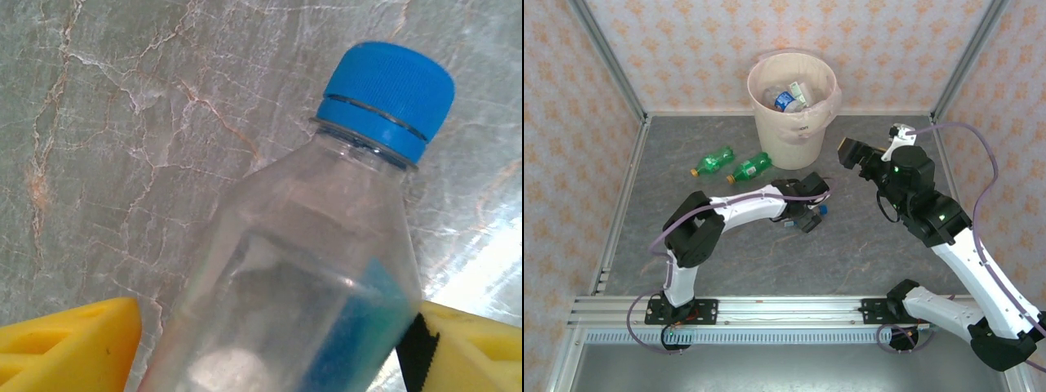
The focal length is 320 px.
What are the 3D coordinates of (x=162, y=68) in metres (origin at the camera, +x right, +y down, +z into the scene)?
(-0.037, -0.050, 0.124)

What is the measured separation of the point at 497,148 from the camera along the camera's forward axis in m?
0.10

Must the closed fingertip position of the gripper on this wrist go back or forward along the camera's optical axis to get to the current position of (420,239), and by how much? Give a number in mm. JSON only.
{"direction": "forward", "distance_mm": 18}

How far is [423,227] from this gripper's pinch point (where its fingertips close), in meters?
0.06

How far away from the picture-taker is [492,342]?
2.73 inches

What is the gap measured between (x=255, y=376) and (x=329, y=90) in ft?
0.24

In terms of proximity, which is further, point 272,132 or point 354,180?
point 272,132

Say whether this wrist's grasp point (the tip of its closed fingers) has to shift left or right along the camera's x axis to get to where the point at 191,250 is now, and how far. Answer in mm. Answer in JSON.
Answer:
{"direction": "left", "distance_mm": 28}

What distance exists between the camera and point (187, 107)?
0.12 meters

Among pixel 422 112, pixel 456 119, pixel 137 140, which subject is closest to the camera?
pixel 422 112

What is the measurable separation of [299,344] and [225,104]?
0.09 metres

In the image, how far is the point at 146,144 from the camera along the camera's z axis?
12.9 centimetres

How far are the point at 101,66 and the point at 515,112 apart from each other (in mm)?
151

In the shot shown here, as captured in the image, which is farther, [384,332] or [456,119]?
[456,119]

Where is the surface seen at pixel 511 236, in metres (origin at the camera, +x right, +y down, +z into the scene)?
(0.085, 0.013, 0.106)

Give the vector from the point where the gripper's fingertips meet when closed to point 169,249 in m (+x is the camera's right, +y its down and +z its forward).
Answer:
(-0.037, -0.013, 0.039)

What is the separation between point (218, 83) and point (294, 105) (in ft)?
0.10

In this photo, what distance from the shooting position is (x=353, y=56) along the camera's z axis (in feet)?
0.26

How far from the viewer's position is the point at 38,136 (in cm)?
14.0

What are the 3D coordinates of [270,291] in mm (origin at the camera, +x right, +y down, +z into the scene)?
(3, 21, 73)

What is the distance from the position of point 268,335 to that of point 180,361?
0.079 ft

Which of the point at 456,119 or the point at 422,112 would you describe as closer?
the point at 422,112

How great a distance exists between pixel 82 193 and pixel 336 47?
0.12 m

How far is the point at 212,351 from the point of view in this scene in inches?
2.99

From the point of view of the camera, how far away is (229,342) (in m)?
0.07

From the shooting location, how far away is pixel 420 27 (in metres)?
0.10

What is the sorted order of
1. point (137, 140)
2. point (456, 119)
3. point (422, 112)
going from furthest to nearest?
point (137, 140) → point (456, 119) → point (422, 112)
